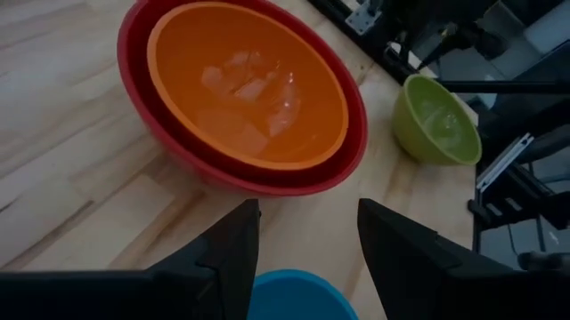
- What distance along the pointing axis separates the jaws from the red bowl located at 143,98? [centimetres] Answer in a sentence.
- The gripper's remaining advance to be level with the red bowl located at 143,98 is 13.8 centimetres.
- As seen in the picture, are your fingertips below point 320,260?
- No.
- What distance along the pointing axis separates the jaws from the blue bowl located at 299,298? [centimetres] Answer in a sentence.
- The gripper's remaining advance to be level with the blue bowl located at 299,298 is 11.6 centimetres.
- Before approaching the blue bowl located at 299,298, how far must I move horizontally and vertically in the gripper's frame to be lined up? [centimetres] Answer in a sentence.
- The in-plane displacement from the gripper axis to the blue bowl located at 299,298 amounts to 0.1 centimetres to the right and 15.9 centimetres down.
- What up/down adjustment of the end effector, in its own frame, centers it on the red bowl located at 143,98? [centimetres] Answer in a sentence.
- In the gripper's own frame, the vertical correction needed to align with the red bowl located at 143,98 is 2.6 centimetres up.
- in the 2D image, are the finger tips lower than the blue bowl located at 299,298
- No.
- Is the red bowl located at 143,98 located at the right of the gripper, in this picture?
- no
